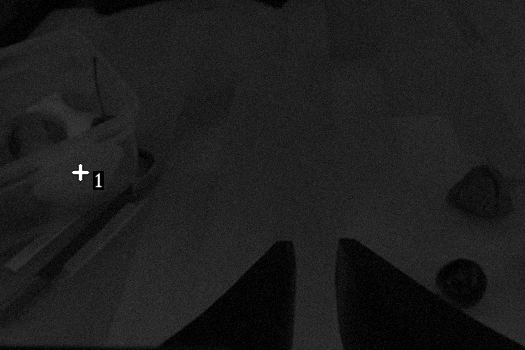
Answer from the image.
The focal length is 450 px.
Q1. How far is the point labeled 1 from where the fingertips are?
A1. Around 228 mm.

